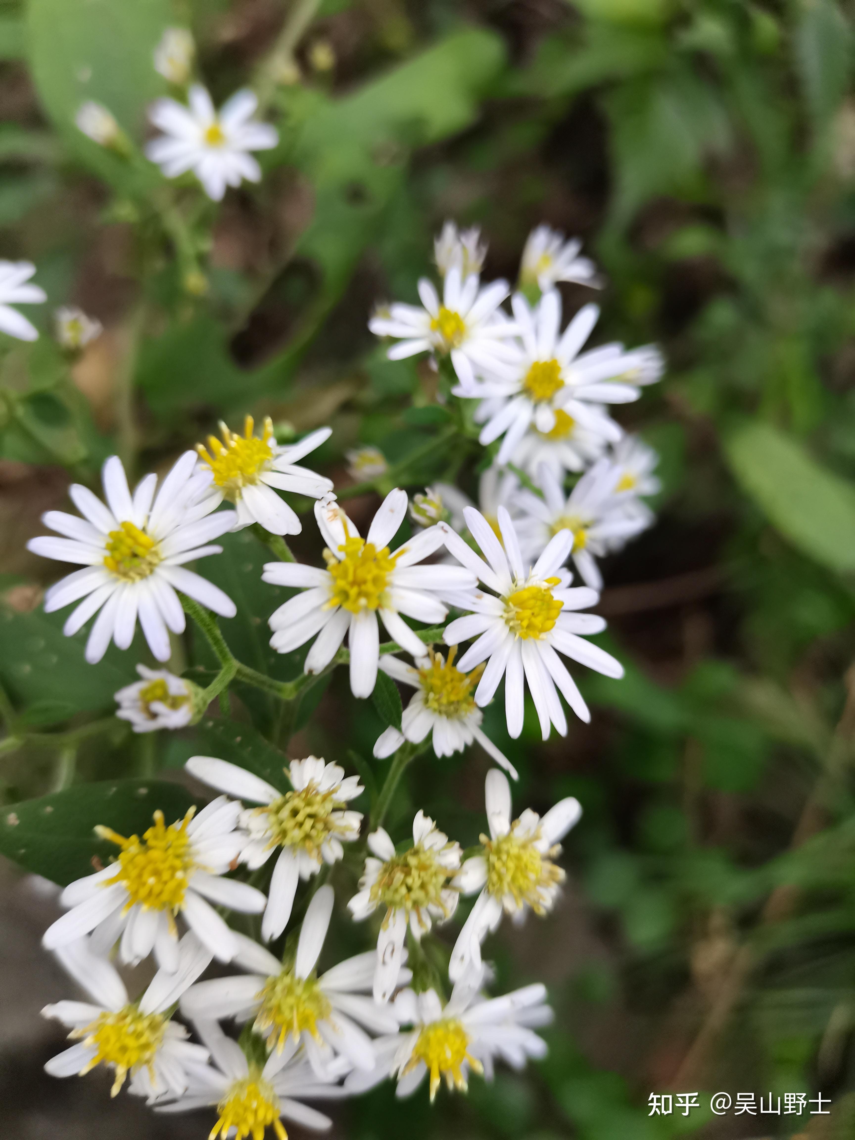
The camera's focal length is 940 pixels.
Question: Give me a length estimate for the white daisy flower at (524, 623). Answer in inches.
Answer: 0.8 inches.

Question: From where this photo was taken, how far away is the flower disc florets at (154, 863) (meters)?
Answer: 0.074 meters.

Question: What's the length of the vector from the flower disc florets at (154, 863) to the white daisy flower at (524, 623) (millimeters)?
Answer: 36 millimeters.

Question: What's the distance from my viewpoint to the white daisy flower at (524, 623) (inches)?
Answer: 3.2 inches.

